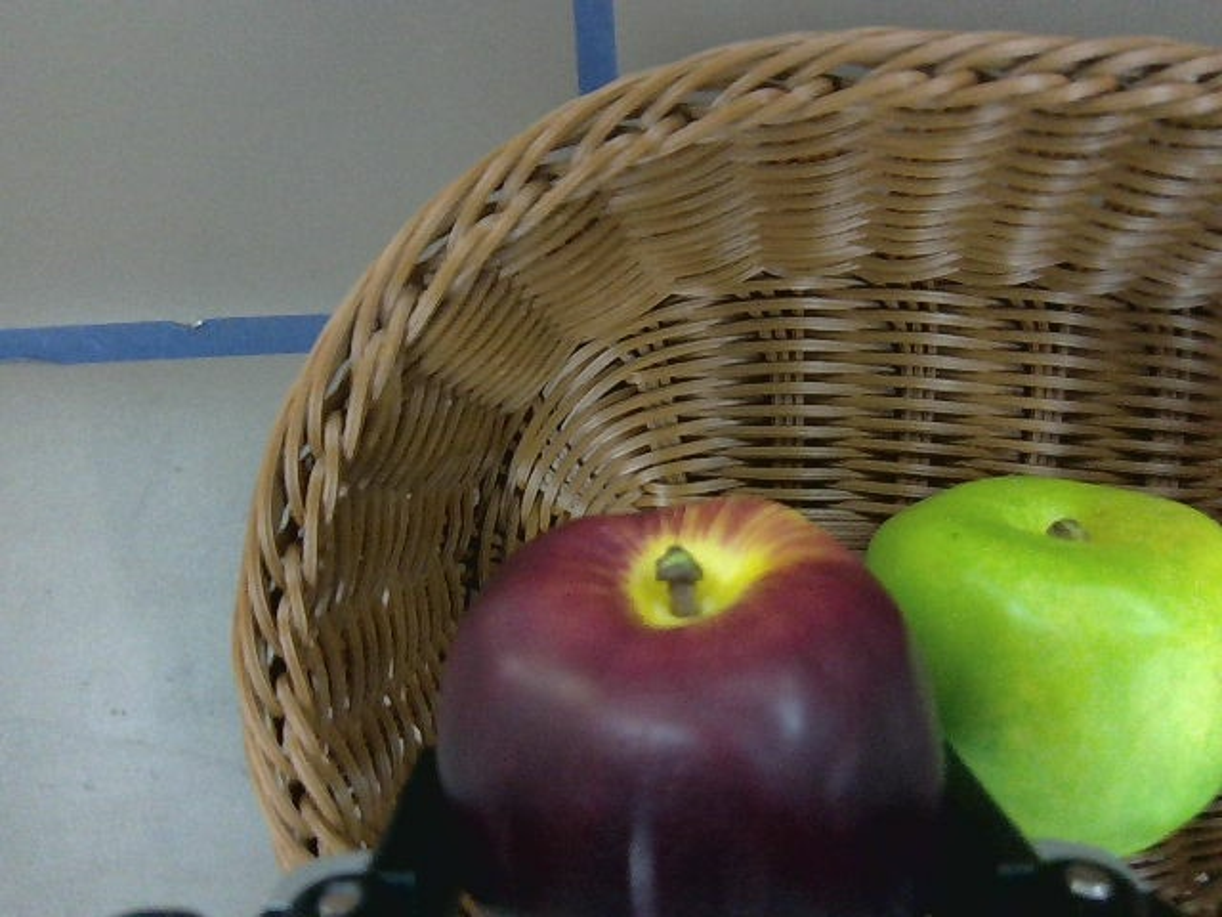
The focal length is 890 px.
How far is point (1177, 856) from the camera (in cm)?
24.9
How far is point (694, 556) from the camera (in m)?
0.142
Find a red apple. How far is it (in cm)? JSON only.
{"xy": [684, 721], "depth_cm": 11.8}
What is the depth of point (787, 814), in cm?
11.8
